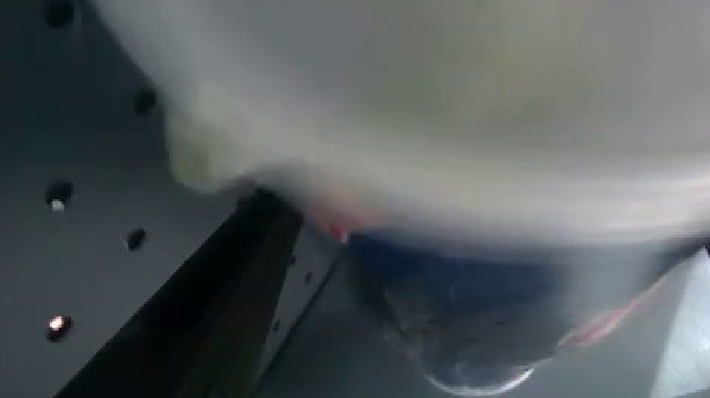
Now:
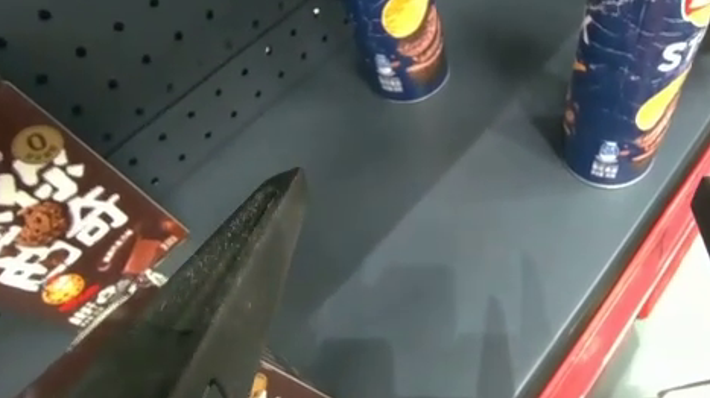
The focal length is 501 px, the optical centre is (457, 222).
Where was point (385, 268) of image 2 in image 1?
out of view
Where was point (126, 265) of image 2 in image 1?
out of view
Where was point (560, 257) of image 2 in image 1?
out of view
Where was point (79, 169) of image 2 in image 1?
out of view
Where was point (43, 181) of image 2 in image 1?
out of view
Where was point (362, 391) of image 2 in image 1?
out of view
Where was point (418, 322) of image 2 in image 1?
out of view
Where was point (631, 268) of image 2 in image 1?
out of view
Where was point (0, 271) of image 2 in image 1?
out of view
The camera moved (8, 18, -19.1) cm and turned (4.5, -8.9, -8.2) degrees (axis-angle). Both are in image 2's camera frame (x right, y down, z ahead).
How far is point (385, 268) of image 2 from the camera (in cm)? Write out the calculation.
Same point in image 1: out of view, so can't triangulate
Estimated depth ≈ 32.4 cm
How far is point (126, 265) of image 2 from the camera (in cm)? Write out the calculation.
Same point in image 1: out of view, so can't triangulate
Estimated depth ≈ 31.4 cm
